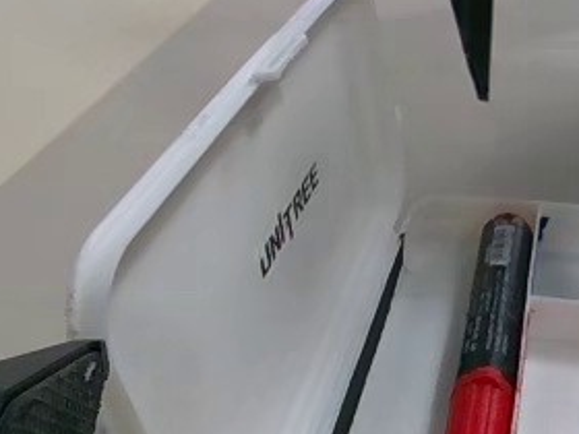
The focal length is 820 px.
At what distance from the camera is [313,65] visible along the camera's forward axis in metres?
0.210

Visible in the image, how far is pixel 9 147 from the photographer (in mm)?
391

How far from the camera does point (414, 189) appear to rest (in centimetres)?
31.5

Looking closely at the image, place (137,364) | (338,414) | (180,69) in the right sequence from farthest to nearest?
(180,69) → (338,414) → (137,364)

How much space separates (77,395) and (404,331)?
0.161m

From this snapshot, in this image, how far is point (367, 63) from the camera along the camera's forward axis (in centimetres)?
24.9

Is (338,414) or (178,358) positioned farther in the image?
(338,414)

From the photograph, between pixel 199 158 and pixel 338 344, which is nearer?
pixel 199 158

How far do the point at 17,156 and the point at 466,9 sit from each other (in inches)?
8.48

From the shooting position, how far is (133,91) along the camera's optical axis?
43.4 cm

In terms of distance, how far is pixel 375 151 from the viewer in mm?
258

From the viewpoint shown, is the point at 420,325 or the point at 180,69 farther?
the point at 180,69

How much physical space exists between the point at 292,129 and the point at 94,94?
0.264 meters

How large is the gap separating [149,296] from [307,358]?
83 millimetres

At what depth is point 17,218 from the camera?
33.5cm

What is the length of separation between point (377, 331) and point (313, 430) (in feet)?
0.180

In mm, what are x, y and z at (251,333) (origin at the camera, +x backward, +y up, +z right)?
(-172, -25, -8)

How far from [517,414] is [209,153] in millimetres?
103

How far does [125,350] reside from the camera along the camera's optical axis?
4.61 inches

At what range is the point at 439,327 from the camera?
0.800 feet

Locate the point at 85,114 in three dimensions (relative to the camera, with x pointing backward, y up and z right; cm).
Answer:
(-41.4, 5.0, -10.0)

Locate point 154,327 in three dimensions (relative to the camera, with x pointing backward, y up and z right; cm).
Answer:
(-12.9, -1.8, -2.2)

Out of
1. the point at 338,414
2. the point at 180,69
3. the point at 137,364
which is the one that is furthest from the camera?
the point at 180,69
